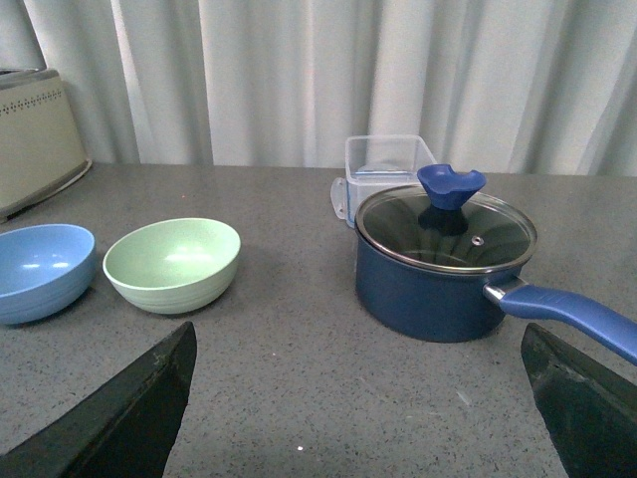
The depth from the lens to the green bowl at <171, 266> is 45.7 centimetres.
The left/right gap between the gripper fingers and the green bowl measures 17.9 centimetres to the left.
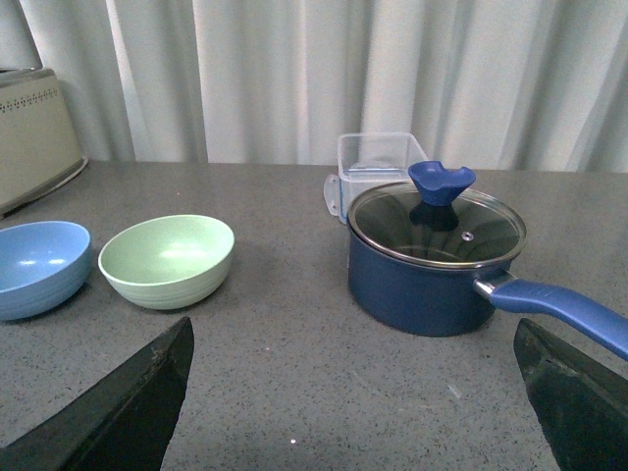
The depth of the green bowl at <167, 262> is 45.7 centimetres.
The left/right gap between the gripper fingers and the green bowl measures 18.2 centimetres to the left.
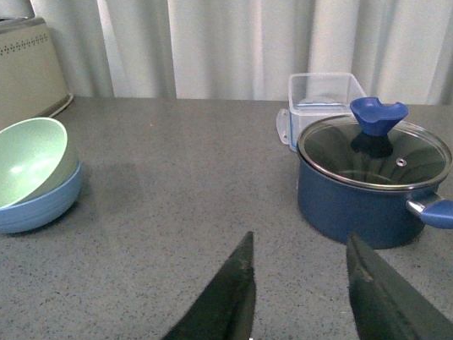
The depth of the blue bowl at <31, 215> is 36.7 centimetres.
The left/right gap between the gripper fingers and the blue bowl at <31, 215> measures 26.7 centimetres to the left.
